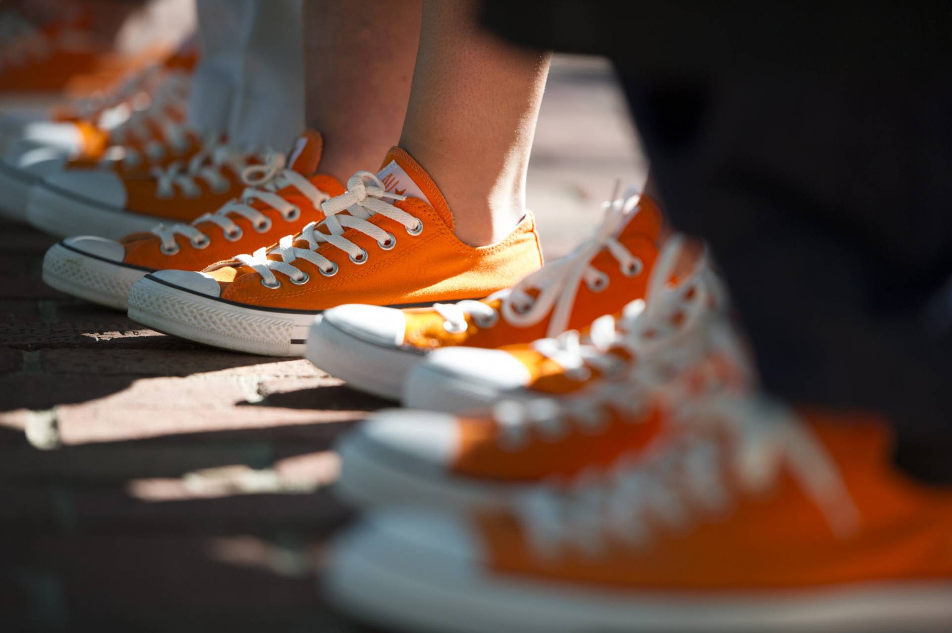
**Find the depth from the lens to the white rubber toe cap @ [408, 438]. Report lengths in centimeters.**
70.2 centimeters.

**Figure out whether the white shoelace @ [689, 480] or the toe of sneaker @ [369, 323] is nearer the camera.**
The white shoelace.

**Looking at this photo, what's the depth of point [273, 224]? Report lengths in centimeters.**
106.4 centimeters.

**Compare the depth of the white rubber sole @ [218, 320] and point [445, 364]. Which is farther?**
The white rubber sole @ [218, 320].

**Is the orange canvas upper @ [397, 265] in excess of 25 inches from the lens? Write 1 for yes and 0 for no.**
1

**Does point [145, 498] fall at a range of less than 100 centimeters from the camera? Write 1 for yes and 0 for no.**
1

